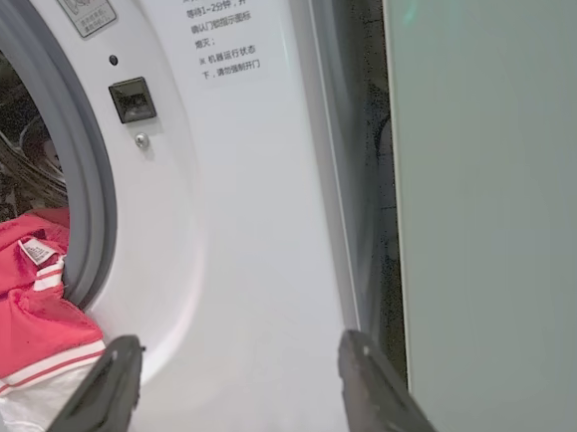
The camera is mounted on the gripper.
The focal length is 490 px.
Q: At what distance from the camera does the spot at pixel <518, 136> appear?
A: The camera is 0.249 m from the spot at pixel <518, 136>.
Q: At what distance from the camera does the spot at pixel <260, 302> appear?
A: The camera is 0.312 m from the spot at pixel <260, 302>.
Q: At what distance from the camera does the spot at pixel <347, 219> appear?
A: The camera is 0.287 m from the spot at pixel <347, 219>.
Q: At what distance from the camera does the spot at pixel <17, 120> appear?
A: The camera is 0.620 m from the spot at pixel <17, 120>.
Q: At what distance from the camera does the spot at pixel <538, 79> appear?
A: The camera is 0.235 m from the spot at pixel <538, 79>.
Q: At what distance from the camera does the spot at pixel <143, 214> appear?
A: The camera is 0.310 m from the spot at pixel <143, 214>.
